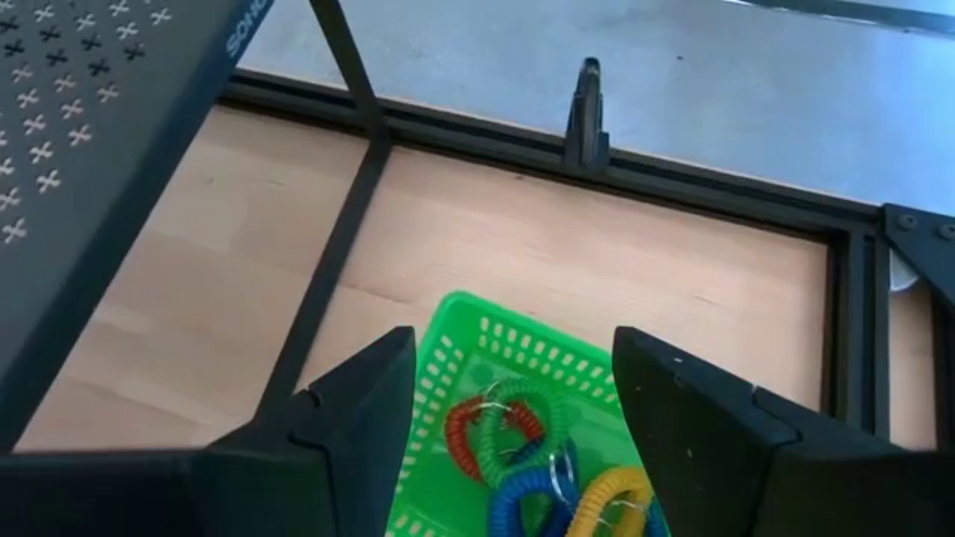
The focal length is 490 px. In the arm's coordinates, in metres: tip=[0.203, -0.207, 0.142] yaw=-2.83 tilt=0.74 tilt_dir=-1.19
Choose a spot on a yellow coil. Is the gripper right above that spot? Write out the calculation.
Yellow coil: at (621, 479)
Where the gripper would land: (514, 411)
Offset right in the image ≈ 0.047 m
Offset up in the image ≈ -0.031 m
Image right, in the arm's axes = (cos(yaw), sin(yaw)) = (cos(-2.83), sin(-2.83)) = (-0.952, -0.307)
Image up, in the arm's axes = (-sin(yaw), cos(yaw)) = (0.307, -0.952)
Move = offset right × image right + offset up × image up = 0.047 × (-0.952, -0.307) + (-0.031) × (0.307, -0.952) = (-0.054, 0.015) m
Goal = tip + move = (0.203, -0.207) + (-0.054, 0.015) = (0.149, -0.192) m
Distance to move = √((-0.054)² + 0.015²) = 0.056 m
Lined up (within 0.02 m)? 0.056 ≥ 0.02, so no
